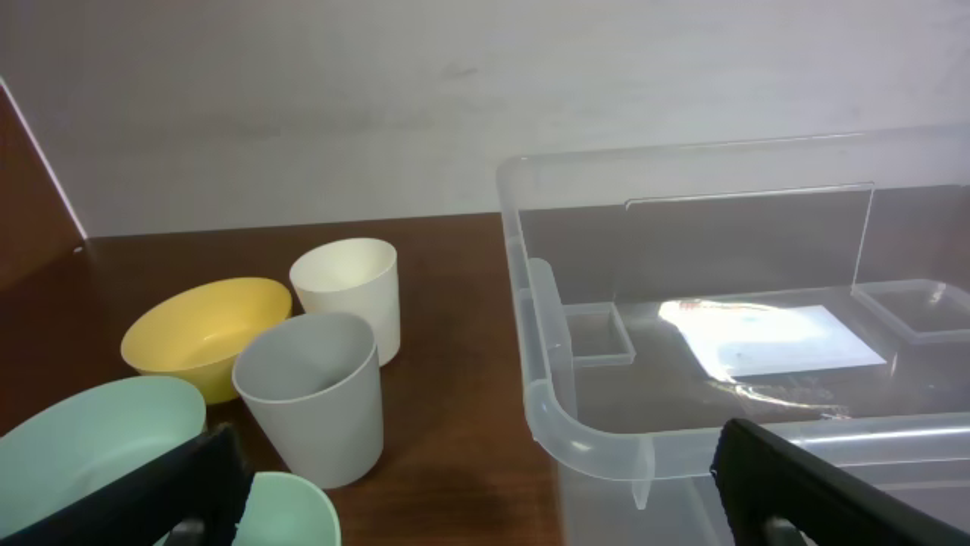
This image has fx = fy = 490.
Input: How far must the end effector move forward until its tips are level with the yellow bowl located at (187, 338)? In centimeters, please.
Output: 26.4 cm
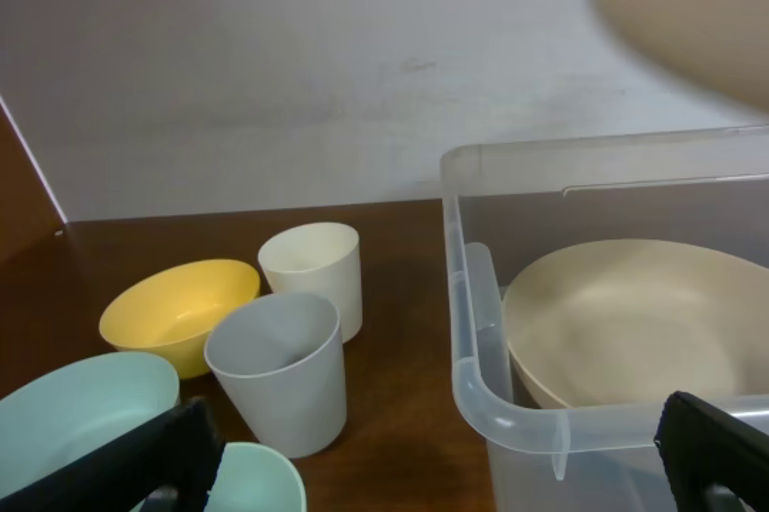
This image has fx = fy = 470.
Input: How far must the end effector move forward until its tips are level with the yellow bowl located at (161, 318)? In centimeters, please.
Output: 26.4 cm
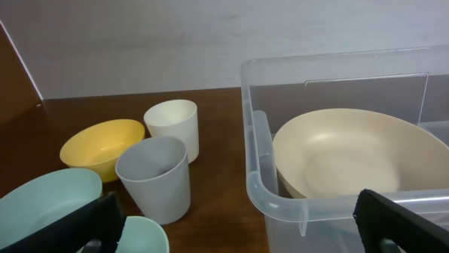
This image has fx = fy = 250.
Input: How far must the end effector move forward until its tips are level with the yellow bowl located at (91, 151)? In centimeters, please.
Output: 26.1 cm
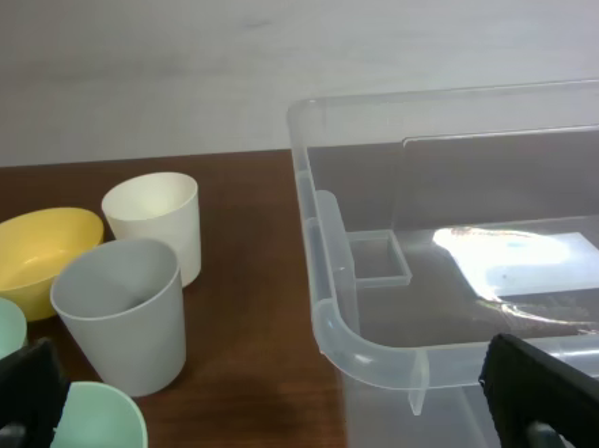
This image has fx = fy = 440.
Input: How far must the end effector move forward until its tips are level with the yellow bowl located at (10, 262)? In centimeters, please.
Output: 26.5 cm
